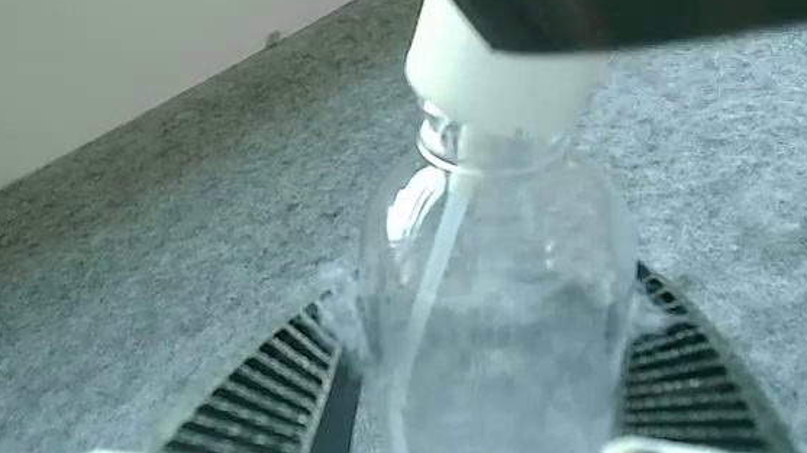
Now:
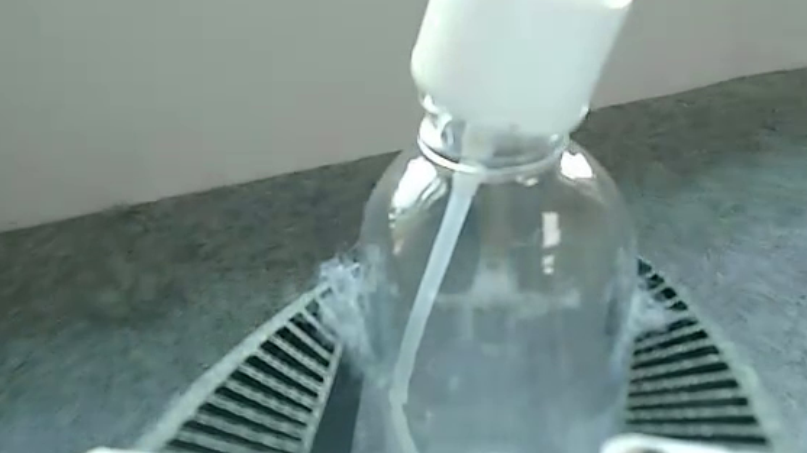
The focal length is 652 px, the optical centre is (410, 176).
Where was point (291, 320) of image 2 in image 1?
on the gripper
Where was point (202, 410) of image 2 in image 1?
on the gripper
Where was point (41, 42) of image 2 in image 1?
out of view
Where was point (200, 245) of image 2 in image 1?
out of view
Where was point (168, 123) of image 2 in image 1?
out of view
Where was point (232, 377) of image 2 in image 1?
on the gripper
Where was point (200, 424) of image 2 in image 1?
on the gripper
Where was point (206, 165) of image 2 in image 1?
out of view
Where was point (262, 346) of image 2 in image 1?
on the gripper
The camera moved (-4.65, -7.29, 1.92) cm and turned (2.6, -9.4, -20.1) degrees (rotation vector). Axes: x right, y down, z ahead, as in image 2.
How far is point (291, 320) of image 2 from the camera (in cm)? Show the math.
Match in image 1: it moves with the camera, so can't triangulate
Depth ≈ 10.8 cm
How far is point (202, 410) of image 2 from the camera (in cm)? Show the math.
Match in image 1: it moves with the camera, so can't triangulate
Depth ≈ 9.0 cm
